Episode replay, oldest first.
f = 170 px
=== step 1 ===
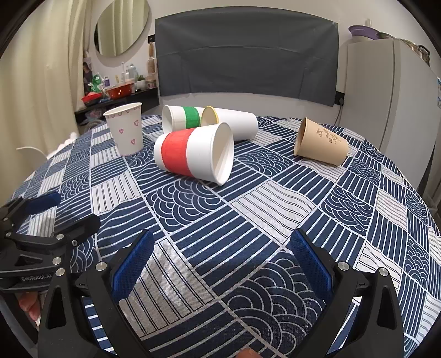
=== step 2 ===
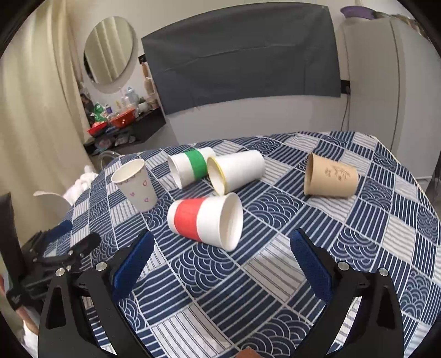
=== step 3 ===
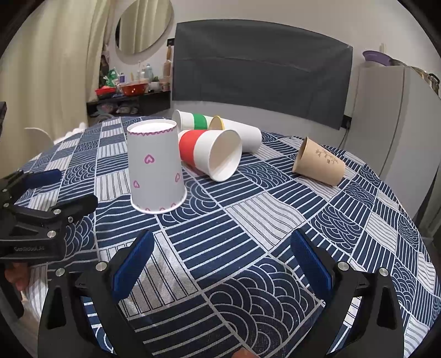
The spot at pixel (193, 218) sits 0.18 m from the camera.
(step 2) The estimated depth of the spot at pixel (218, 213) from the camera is 0.18 m.
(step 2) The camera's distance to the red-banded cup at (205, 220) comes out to 0.19 m.
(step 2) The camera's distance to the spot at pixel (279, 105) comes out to 0.88 m.
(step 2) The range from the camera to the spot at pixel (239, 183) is 0.29 m.
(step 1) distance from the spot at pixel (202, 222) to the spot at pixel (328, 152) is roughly 0.22 m
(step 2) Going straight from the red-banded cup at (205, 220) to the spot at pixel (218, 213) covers 0.02 m.
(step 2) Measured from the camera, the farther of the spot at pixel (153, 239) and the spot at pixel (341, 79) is the spot at pixel (341, 79).
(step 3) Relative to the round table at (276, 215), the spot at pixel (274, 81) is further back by 0.64 m.
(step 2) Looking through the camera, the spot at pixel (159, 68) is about 0.86 m away.
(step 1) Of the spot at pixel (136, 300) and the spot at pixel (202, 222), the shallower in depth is the spot at pixel (136, 300).
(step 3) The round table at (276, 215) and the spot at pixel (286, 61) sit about 0.99 m from each other.
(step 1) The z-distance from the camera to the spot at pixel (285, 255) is 0.13 m.
